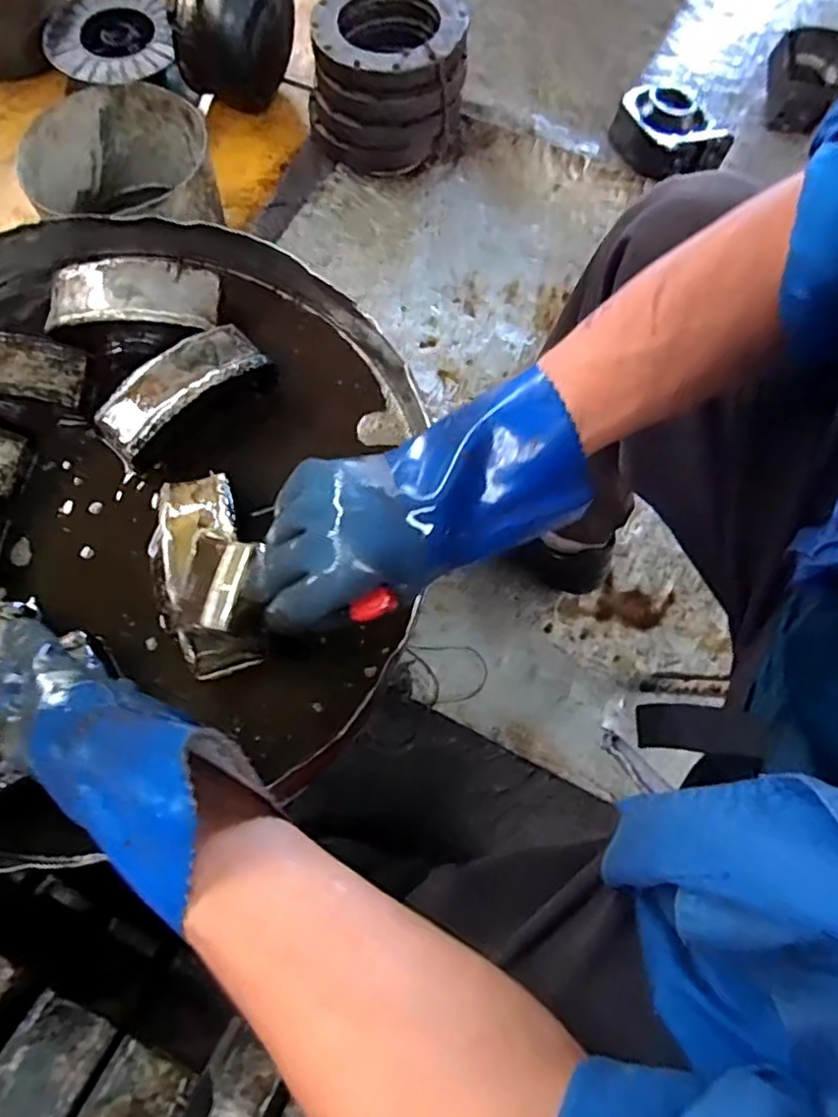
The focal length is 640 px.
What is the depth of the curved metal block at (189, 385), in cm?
57.2
